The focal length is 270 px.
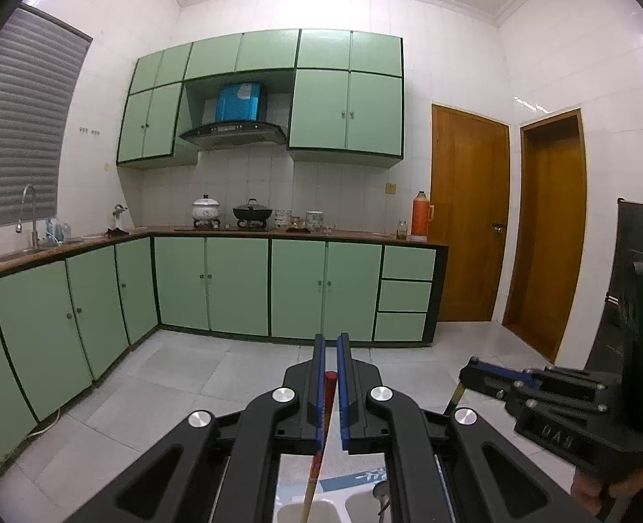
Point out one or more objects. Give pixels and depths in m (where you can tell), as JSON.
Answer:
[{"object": "red-topped wooden chopstick", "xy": [325, 417]}, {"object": "white two-part holder", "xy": [336, 513]}, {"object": "metal spoon", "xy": [381, 497], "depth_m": 0.231}]

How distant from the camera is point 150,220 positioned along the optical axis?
2270 millimetres

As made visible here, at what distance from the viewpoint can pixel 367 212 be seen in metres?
2.238

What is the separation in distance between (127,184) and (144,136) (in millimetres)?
533

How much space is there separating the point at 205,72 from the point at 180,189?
109.4cm

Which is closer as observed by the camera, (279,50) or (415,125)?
(279,50)

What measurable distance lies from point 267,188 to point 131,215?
1.365 metres

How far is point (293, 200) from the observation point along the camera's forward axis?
2.228 m

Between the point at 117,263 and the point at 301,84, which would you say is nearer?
the point at 117,263

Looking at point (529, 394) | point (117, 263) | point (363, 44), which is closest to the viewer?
point (529, 394)

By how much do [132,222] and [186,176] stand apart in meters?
0.693

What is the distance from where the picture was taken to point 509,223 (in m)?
2.203

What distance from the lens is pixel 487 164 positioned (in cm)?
212.0

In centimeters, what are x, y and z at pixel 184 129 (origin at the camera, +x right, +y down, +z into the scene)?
(-113.2, -109.7, 184.5)

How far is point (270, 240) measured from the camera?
1747 mm

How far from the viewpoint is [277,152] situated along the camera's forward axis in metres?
2.162

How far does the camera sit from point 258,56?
158.2 cm

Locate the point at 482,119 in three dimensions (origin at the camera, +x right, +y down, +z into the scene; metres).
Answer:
(1.540, -1.402, 2.035)
